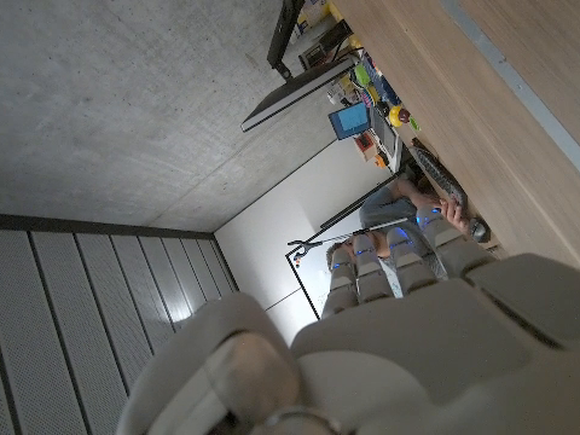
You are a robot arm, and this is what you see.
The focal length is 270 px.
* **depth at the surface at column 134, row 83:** 112.0 centimeters
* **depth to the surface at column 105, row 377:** 126.8 centimeters
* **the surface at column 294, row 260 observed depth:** 216.9 centimeters
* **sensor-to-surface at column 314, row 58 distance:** 118.2 centimeters
